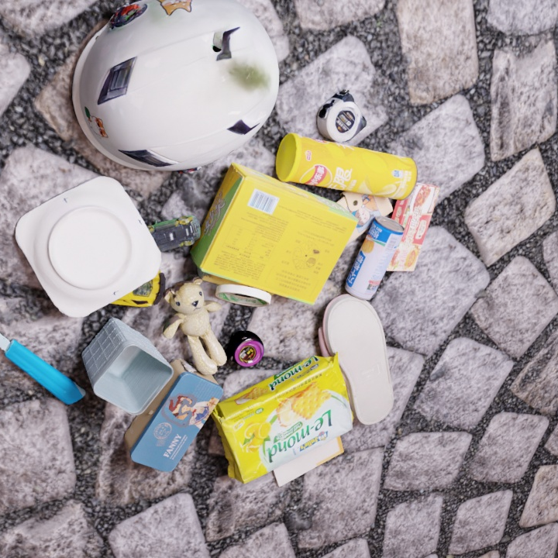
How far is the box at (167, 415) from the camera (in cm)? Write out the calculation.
Opposite edges: (200, 374), (141, 464)
Actual size across the line of sight ≈ 17.2 cm
Size in the image = √((200 - 141)² + (464 - 374)²) = 108 px
Focal length ≈ 710 px
Depth = focal length × actual size / size in the image = 710 × 17.2 / 108 = 113.1 cm
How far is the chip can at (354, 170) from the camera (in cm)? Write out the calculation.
Opposite edges: (275, 155), (416, 178)
Actual size across the line of sight ≈ 21.7 cm
Size in the image = √((416 - 275)² + (178 - 155)²) = 143 px
Depth = focal length × actual size / size in the image = 710 × 21.7 / 143 = 107.7 cm
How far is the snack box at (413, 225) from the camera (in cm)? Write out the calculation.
Opposite edges: (422, 183), (393, 271)
Actual size across the line of sight ≈ 15.8 cm
Size in the image = √((422 - 393)² + (271 - 183)²) = 93 px
Depth = focal length × actual size / size in the image = 710 × 15.8 / 93 = 120.6 cm
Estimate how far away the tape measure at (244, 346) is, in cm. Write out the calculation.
Opposite edges: (225, 347), (264, 347)
Actual size across the line of sight ≈ 6.3 cm
Size in the image = 264 - 225 = 39 px
Depth = focal length × actual size / size in the image = 710 × 6.3 / 39 = 114.7 cm
